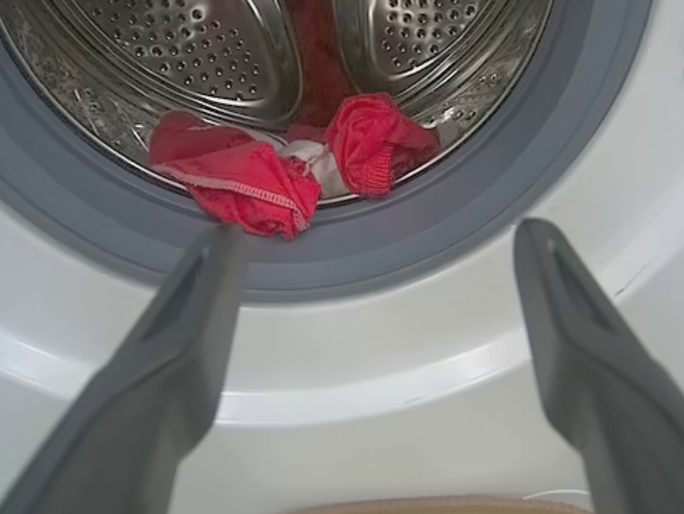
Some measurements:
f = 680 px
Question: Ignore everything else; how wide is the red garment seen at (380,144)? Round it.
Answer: The red garment seen at (380,144): about 6 cm.

